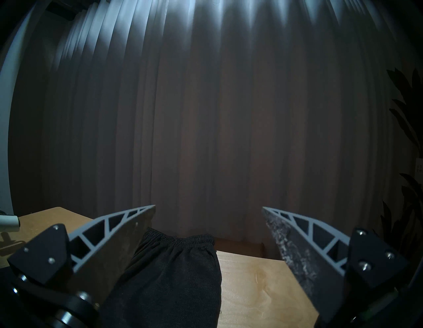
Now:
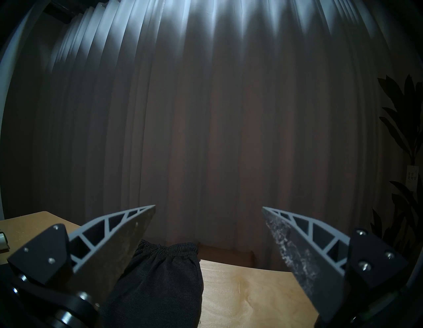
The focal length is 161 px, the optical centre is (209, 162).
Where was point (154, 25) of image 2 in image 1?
[160, 18]
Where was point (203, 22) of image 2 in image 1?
[210, 13]
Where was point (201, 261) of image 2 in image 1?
[217, 252]
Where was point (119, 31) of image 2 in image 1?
[125, 26]
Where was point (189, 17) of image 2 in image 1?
[196, 8]
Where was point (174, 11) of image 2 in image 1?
[180, 3]
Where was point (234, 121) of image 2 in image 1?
[244, 114]
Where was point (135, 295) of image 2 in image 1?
[156, 286]
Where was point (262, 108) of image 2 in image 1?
[273, 100]
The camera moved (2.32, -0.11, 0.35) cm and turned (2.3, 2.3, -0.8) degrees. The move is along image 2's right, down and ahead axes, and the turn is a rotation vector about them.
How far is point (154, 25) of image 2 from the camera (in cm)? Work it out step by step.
Same point in image 1: (160, 18)
Lens distortion: too large to triangulate
Depth by eye: about 116.0 cm
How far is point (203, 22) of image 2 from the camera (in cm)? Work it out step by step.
Same point in image 1: (210, 13)
Lens distortion: too large to triangulate
Depth by eye: about 108.8 cm
